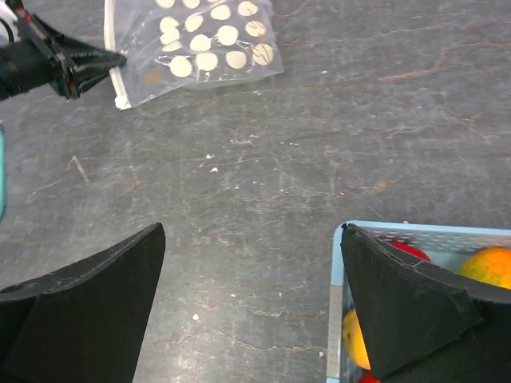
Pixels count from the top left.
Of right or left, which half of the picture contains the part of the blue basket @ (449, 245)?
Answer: right
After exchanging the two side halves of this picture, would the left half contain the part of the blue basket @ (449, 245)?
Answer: yes
